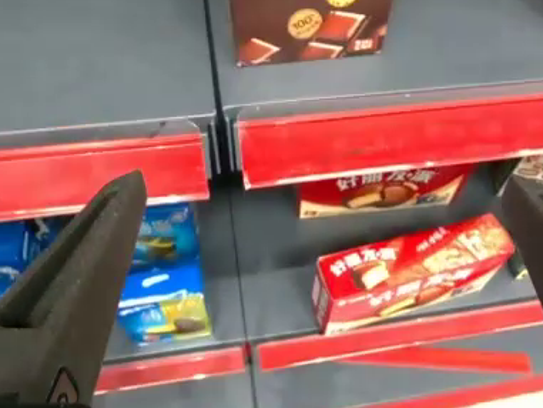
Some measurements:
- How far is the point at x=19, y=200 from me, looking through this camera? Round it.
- approx. 0.27 m
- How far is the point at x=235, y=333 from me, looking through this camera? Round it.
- approx. 0.65 m
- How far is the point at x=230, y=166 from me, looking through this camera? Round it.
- approx. 0.28 m
